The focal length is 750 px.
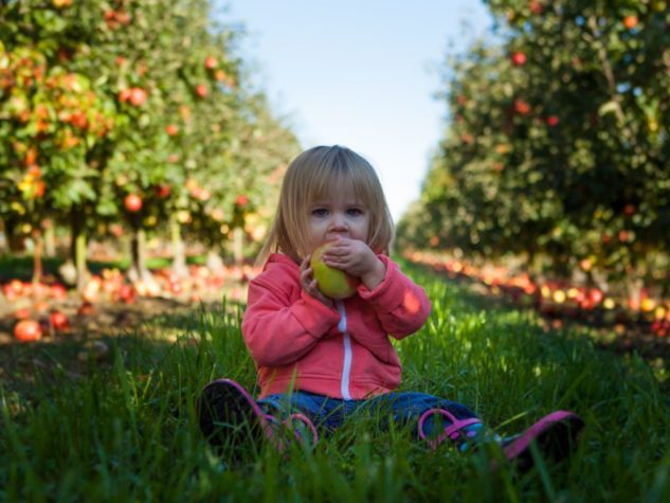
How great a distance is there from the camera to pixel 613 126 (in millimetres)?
7326

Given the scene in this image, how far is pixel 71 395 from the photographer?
6.87 feet

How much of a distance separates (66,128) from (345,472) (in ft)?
17.8

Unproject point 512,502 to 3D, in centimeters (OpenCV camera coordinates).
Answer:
(35, 50, 148)

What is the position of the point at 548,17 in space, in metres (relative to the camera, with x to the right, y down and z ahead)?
(2.42, -2.65, 8.47)

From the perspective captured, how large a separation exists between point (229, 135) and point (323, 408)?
9564mm

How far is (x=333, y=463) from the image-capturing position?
1.91 meters

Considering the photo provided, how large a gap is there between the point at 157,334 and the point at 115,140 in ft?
13.2

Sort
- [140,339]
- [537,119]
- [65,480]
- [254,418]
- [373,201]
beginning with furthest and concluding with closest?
[537,119]
[140,339]
[373,201]
[254,418]
[65,480]

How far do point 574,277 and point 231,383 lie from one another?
16925 millimetres

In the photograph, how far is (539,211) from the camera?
35.1 ft

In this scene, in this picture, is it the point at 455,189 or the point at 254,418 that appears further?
the point at 455,189

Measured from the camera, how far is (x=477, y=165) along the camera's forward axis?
14237 millimetres

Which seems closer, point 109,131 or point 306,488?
point 306,488

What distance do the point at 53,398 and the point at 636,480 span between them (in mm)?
1713

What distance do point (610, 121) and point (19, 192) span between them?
5667 millimetres

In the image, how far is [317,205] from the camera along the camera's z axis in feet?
8.36

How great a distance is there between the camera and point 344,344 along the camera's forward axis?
2504mm

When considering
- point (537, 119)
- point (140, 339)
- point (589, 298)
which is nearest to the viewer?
point (140, 339)

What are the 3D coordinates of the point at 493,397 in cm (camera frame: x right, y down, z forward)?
(59, 54, 277)

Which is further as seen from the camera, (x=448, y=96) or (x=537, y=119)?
(x=448, y=96)

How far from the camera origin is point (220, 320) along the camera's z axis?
10.6 feet

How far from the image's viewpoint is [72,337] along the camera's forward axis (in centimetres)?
608
